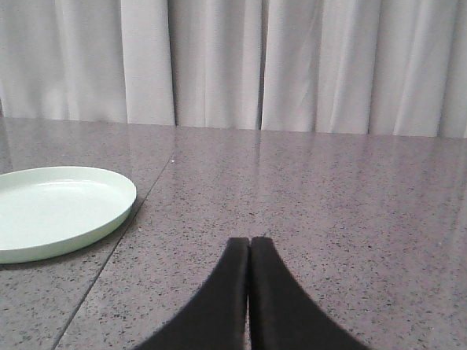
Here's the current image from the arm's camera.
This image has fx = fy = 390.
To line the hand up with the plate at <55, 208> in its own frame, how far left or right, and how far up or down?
left: 202 mm, down: 115 mm

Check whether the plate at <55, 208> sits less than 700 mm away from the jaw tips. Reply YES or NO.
YES

